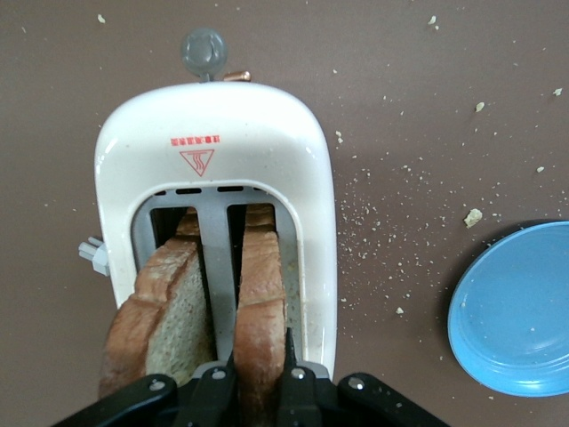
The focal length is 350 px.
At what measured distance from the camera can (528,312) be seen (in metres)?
0.36

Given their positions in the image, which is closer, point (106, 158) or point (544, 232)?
point (106, 158)

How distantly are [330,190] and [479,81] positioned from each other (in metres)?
0.23

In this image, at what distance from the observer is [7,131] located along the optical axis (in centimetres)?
32.7

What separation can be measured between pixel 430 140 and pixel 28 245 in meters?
0.42

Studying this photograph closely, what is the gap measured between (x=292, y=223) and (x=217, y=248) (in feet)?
0.14

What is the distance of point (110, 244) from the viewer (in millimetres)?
183

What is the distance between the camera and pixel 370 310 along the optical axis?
37.1 centimetres

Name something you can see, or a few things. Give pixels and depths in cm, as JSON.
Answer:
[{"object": "slice", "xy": [260, 285], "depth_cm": 14.4}, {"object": "white toaster", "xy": [223, 124], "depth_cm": 16.3}, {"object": "blue plate", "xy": [516, 311], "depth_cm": 36.2}]

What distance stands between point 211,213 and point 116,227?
5.0 cm

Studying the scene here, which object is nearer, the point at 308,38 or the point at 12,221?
the point at 308,38

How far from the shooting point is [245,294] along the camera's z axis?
139 mm

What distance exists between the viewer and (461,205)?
1.105ft

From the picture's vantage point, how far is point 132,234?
182 mm

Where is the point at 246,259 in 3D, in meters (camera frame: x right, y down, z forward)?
(-0.019, 0.019, 0.160)

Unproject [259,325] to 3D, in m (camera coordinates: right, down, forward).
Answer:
(-0.011, 0.039, 0.126)

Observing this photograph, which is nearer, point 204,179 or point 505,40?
point 204,179

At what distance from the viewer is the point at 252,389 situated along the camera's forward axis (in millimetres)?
119
